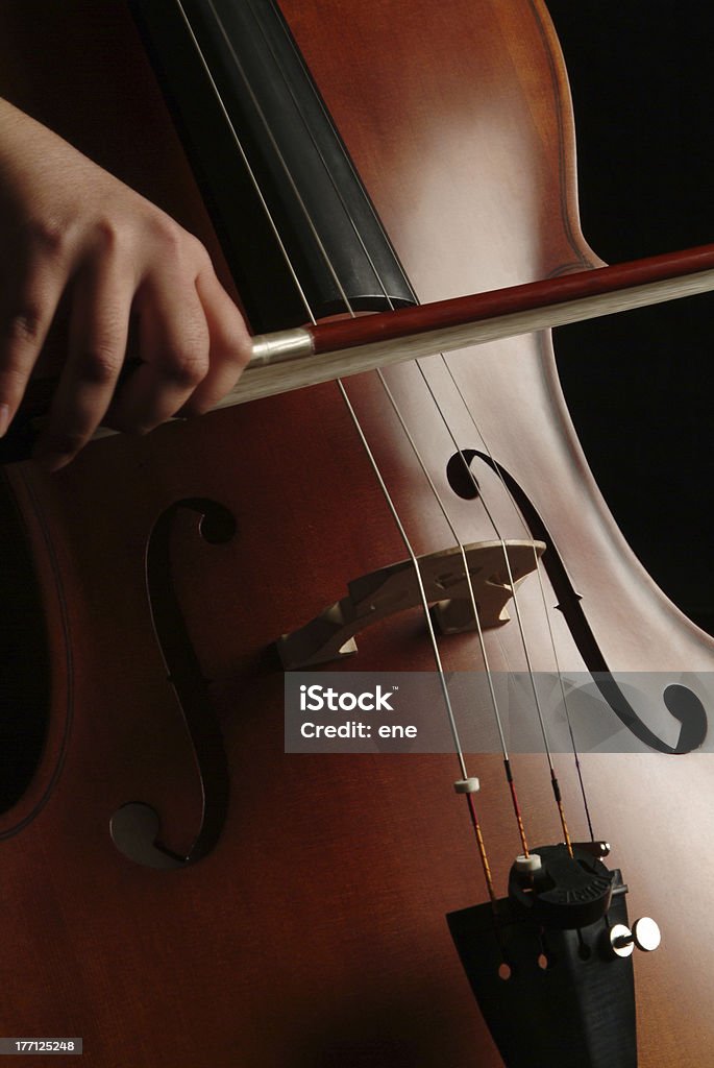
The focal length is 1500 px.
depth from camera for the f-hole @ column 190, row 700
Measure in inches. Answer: 21.2
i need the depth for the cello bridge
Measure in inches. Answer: 21.1
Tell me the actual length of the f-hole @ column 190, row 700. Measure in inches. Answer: 5.2
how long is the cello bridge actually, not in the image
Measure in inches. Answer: 4.0
